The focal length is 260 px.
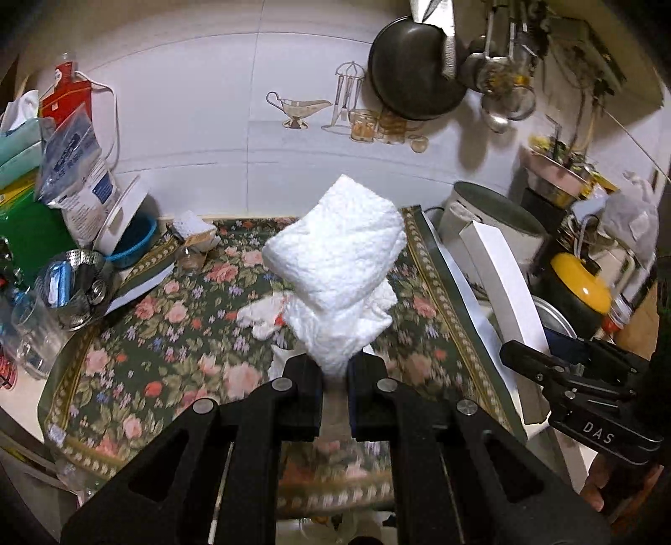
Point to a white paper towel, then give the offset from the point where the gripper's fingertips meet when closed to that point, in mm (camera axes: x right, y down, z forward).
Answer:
[335, 268], offset (0, -35, -42)

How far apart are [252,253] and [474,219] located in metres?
0.441

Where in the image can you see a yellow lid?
[580, 281]

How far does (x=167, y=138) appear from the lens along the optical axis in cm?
39.4

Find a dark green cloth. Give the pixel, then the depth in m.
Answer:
(167, 335), 0.326 m

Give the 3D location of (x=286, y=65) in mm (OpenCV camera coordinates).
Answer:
(-92, -380, 359)

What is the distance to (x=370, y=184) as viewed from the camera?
1.830 feet

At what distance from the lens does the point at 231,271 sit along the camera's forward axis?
0.463 metres

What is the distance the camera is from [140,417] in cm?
21.7

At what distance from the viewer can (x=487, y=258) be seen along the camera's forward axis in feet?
0.505

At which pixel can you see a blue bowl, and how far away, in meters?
(134, 243), 0.417 meters

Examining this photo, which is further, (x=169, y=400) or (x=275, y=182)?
(x=275, y=182)

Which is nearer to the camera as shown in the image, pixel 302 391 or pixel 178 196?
pixel 302 391

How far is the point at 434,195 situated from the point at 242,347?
1.812 feet

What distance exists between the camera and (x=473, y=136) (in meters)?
0.501

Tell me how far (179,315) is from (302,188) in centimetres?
36.0

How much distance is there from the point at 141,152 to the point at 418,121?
60.9 centimetres

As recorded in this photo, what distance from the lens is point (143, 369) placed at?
0.270 metres

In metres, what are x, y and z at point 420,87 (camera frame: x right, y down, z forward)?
(0.156, -0.337, 0.367)

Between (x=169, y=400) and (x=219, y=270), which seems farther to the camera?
(x=219, y=270)

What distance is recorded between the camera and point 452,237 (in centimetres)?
48.6
